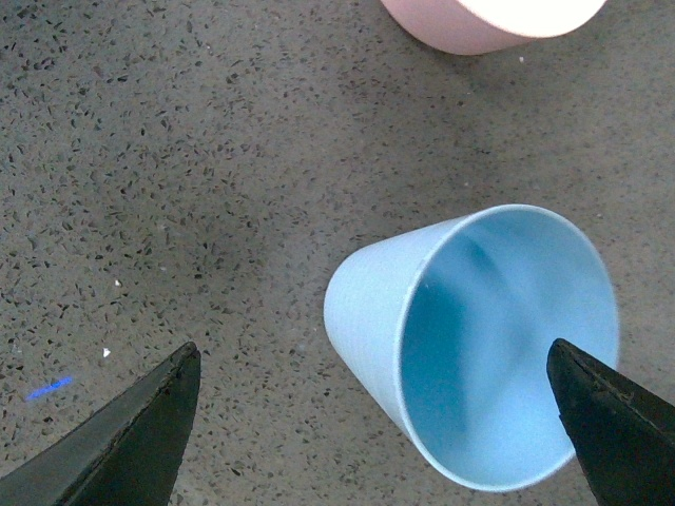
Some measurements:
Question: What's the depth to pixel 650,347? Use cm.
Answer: Around 26.1 cm

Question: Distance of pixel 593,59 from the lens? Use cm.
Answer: Around 24.2 cm

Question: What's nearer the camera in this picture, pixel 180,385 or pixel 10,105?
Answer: Pixel 180,385

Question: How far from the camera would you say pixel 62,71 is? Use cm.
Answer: Around 14.2 cm

